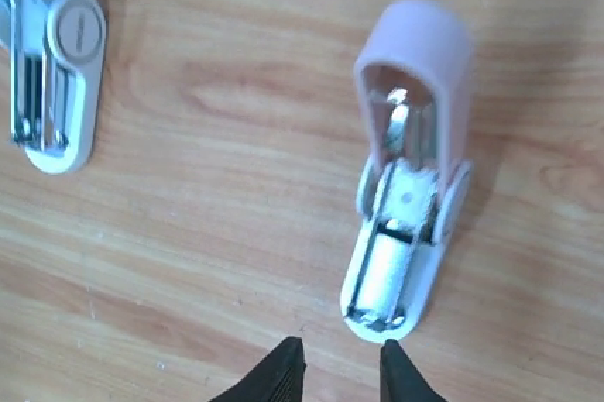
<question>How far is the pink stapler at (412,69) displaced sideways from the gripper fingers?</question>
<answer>Should be 0.016 meters to the right.</answer>
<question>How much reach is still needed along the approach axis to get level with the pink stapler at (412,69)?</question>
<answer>About 0.029 meters along the axis.</answer>
